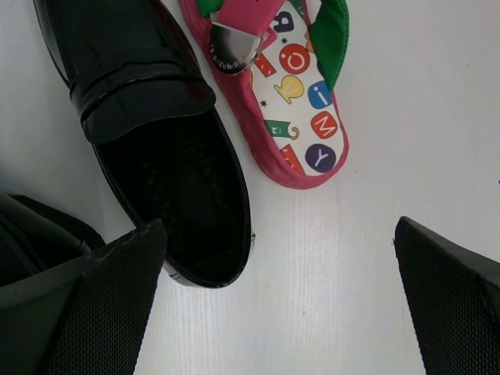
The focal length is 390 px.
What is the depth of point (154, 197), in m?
0.288
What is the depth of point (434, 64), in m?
0.406
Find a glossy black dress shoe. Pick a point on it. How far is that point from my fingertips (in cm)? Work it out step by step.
Where the fingertips would meet: at (278, 227), depth ≈ 14.9 cm
Glossy black dress shoe: at (142, 96), depth ≈ 23.7 cm
Forward = object depth − fingertip depth = 23.7 − 14.9 = 8.8 cm
Right of the fingertips ≈ -8.5 cm
Down from the fingertips ≈ -7.0 cm
Total distance = √(forward² + right² + down²) = √(8.8² + (-8.5)² + (-7.0)²) = 14.1 cm
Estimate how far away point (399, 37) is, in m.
0.394
